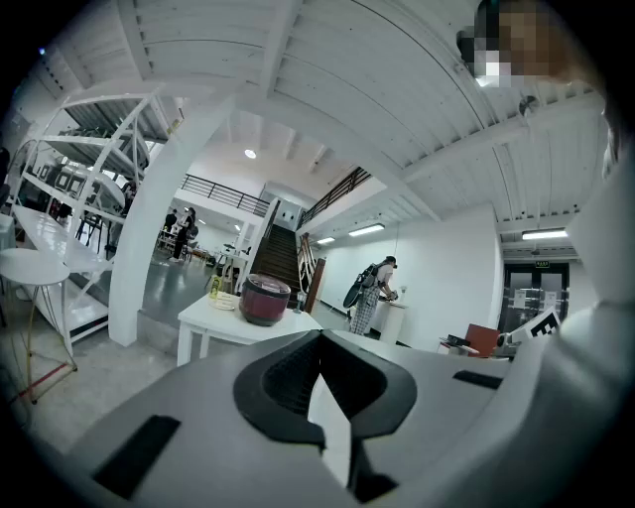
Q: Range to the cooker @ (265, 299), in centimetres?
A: about 66.8 centimetres
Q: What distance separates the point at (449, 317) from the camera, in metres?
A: about 1.730 metres
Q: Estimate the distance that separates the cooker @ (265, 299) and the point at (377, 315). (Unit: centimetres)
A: about 303.3 centimetres
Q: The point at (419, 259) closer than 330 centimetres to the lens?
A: yes
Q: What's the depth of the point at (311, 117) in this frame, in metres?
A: about 1.349 metres
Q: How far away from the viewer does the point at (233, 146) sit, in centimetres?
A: about 605.8 centimetres
